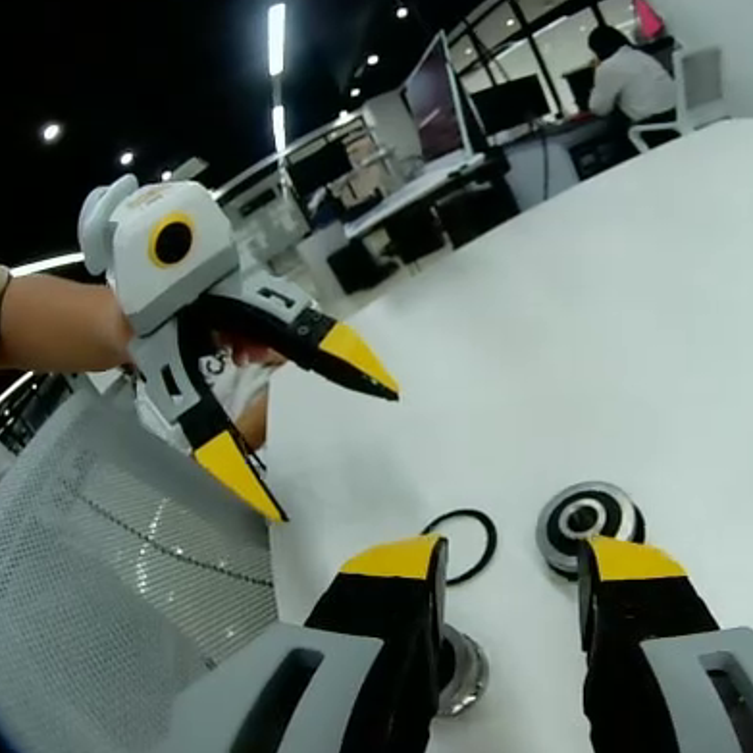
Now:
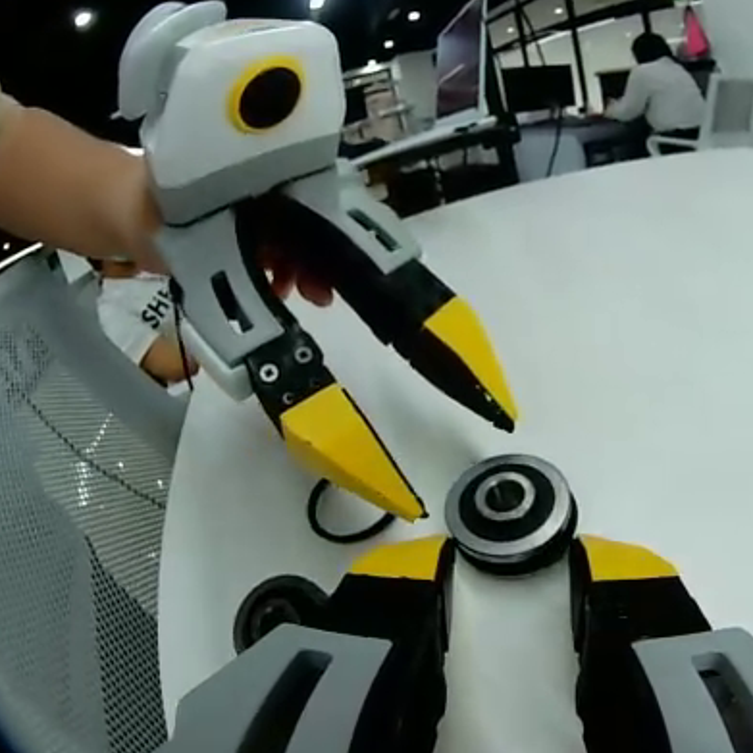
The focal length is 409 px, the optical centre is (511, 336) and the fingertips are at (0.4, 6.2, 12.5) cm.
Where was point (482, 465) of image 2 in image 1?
[561, 495]
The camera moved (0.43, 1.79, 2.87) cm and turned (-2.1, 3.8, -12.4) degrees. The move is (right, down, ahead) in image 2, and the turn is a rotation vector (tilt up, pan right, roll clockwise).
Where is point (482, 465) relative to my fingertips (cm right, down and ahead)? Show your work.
Same point in image 1: (561, 495)
Lens distortion: too large to triangulate
Depth by eye ≈ 14.0 cm
Right of the camera ≈ -1.0 cm
Down from the camera ≈ 4.6 cm
Offset = (right, down, depth) − fingertips = (-1.0, 4.6, 14.0) − (0.4, 6.2, 12.5) = (-1.4, -1.6, 1.5) cm
Between the fingers? maybe
